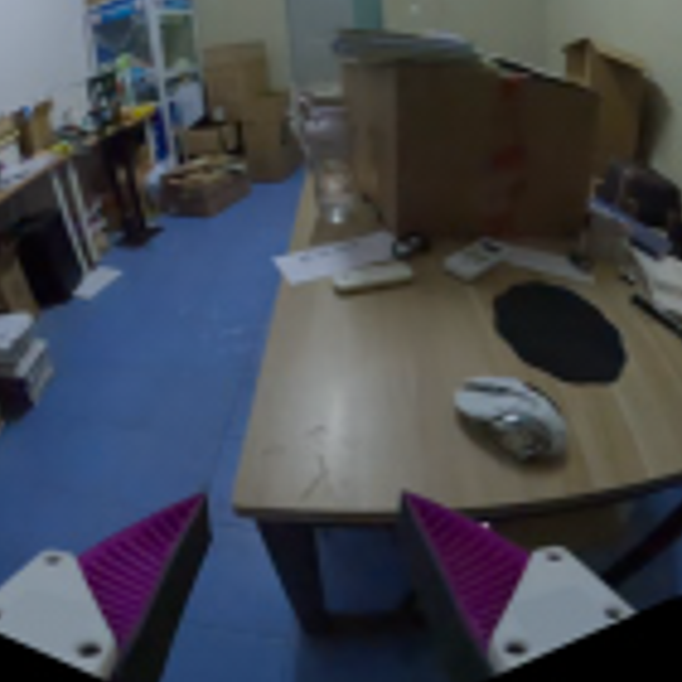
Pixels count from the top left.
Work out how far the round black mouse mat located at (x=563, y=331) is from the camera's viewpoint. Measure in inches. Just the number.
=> 20.3
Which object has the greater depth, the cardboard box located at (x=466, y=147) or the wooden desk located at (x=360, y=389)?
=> cardboard box
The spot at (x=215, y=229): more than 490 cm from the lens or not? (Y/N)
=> N
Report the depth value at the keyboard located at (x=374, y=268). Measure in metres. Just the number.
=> 0.627
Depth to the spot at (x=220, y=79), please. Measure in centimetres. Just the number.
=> 286.0
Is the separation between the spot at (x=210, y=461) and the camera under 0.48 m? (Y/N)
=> N
